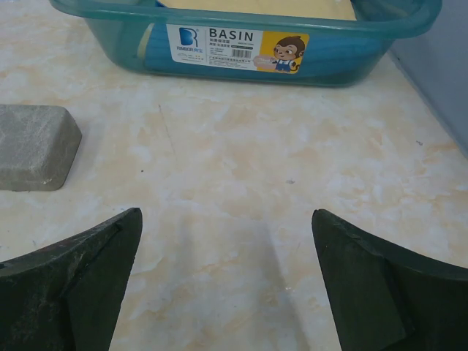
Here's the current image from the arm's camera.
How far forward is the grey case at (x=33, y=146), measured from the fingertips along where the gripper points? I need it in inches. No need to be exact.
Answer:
3 in
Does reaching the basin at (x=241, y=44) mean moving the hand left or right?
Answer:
right
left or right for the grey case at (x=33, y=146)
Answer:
left
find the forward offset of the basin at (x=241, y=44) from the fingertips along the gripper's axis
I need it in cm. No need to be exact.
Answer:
18 cm
